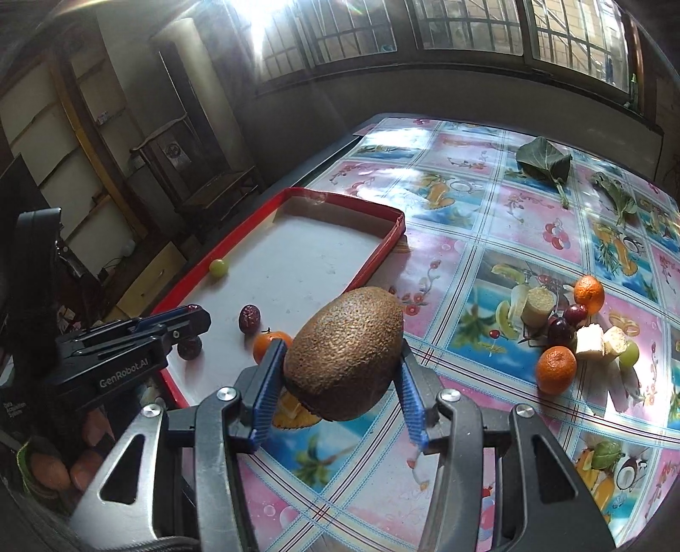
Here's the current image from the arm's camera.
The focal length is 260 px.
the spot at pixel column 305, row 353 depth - 97 mm
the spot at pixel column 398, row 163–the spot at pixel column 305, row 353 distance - 407 mm
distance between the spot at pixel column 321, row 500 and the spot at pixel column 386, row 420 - 80 mm
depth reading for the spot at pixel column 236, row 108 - 1573 mm
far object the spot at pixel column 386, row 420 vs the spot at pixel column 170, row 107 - The spot at pixel column 170, row 107
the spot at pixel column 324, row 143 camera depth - 1509 mm
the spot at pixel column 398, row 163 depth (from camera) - 413 mm
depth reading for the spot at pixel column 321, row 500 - 138 mm
